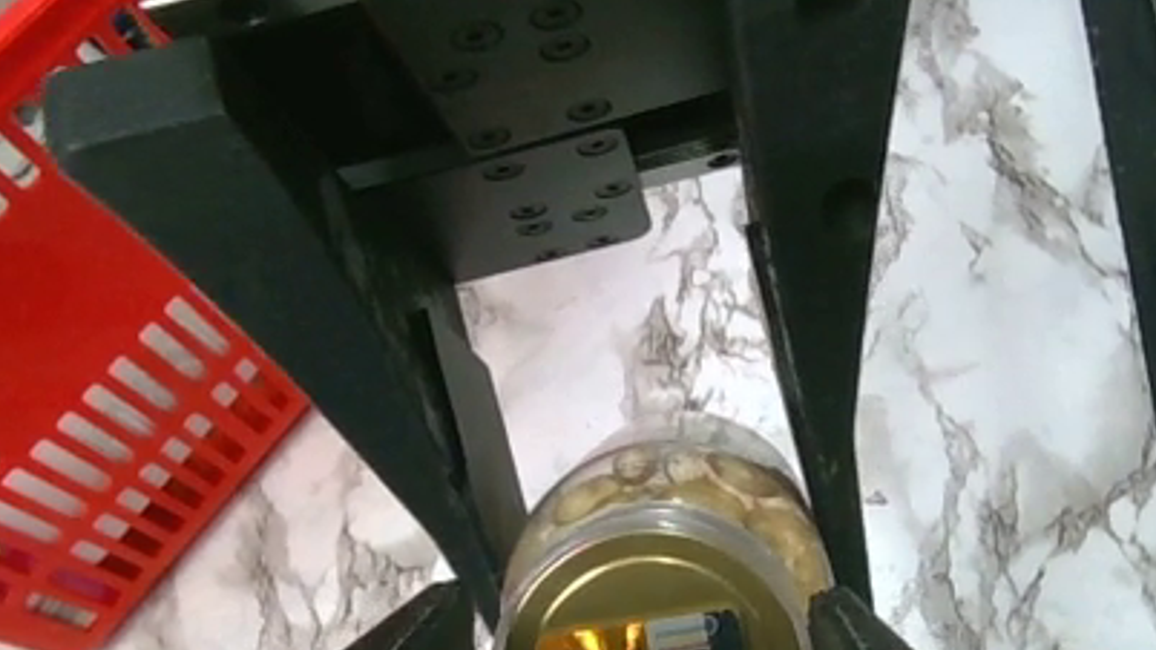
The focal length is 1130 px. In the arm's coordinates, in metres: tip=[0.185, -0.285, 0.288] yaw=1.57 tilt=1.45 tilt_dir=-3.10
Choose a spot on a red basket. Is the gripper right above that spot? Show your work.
Red basket: pixel (10, 412)
Going straight down, the gripper lands at: (638, 618)
Error right in the picture ≈ -0.306 m
Error up in the picture ≈ 0.187 m
Picture right, in the arm's axes = (cos(yaw), sin(yaw)) = (cos(1.57), sin(1.57)) = (0.001, 1.000)
Picture up, in the arm's axes = (-sin(yaw), cos(yaw)) = (-1.000, 0.001)
Move = error right × picture right + error up × picture up = -0.306 × (0.001, 1.000) + 0.187 × (-1.000, 0.001) = (-0.187, -0.306) m
Target = tip + move = (0.185, -0.285) + (-0.187, -0.306) = (-0.002, -0.591) m
Distance to move = √((-0.187)² + (-0.306)²) = 0.359 m
Lined up (within 0.02 m)? 0.359 ≥ 0.02, so no
